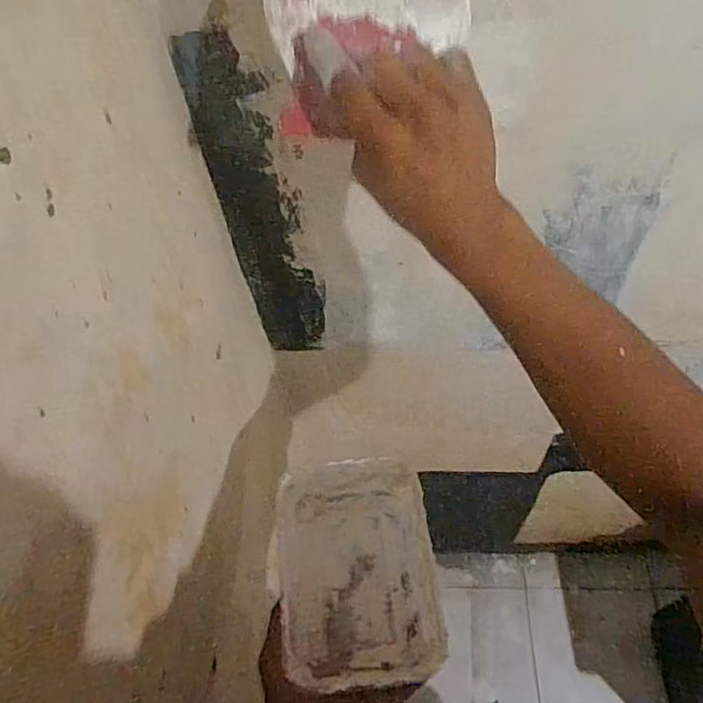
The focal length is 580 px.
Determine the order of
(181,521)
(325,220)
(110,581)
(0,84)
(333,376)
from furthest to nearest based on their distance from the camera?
(333,376) > (325,220) > (181,521) > (110,581) > (0,84)

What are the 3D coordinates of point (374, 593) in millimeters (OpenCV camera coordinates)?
(19, 197, 479)

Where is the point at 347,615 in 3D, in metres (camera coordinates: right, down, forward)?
(-0.003, 0.210, 0.469)

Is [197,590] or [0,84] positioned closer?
[0,84]

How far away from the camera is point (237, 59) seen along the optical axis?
1.382ft

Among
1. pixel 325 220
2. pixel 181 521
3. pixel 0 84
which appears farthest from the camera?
pixel 325 220

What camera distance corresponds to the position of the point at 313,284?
2.061 feet

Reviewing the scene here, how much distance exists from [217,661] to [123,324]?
32.1cm

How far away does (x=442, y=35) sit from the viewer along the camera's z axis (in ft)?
1.162

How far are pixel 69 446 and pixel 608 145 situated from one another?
1.465ft

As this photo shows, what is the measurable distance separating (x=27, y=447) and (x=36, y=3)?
0.205 m

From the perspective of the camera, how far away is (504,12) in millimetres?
384

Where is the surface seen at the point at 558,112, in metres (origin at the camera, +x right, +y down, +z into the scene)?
(0.161, -0.186, 0.444)

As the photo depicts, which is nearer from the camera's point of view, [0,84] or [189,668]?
[0,84]

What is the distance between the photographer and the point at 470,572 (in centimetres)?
135.3

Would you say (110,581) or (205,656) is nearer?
(110,581)

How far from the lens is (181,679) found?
433mm

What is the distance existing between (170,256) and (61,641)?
0.249 m

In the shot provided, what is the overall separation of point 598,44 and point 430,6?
0.137 meters

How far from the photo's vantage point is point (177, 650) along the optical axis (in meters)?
0.430

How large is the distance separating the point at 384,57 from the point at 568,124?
203 mm

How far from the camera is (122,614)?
1.152 ft

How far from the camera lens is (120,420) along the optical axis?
352mm
